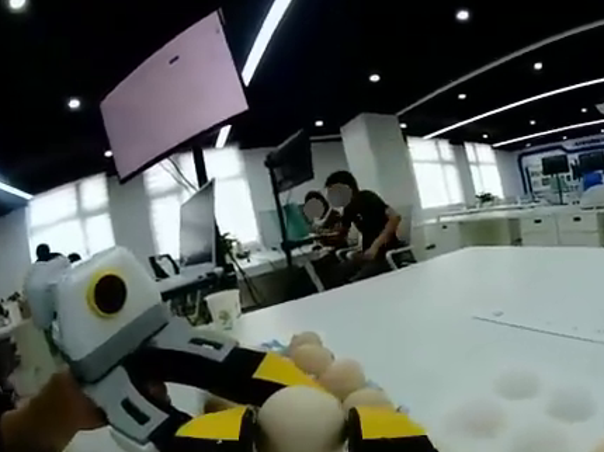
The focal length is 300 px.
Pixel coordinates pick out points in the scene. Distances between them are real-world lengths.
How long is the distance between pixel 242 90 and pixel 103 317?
70.1 centimetres

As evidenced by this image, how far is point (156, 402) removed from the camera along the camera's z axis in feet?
0.405

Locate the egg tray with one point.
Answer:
[547,451]

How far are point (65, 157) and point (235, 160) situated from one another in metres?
2.828

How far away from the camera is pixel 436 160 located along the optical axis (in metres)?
5.575

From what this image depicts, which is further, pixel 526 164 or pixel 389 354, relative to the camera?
pixel 526 164

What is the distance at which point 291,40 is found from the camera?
103.49 inches

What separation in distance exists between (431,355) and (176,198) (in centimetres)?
476.8

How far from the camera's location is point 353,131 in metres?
4.505

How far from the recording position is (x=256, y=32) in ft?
6.882

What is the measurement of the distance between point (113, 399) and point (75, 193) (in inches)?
208.20

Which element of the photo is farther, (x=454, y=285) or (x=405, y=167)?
(x=405, y=167)

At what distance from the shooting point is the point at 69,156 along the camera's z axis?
3375 mm

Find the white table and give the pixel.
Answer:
(576, 310)

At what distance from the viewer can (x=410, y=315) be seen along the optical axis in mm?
464

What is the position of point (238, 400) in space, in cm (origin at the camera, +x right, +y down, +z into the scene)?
(-3.7, 9.8, 14.4)

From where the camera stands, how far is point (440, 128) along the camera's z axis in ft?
17.153

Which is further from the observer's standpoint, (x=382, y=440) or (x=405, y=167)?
(x=405, y=167)

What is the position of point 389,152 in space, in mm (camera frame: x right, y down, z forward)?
(1333, -1162, 4334)
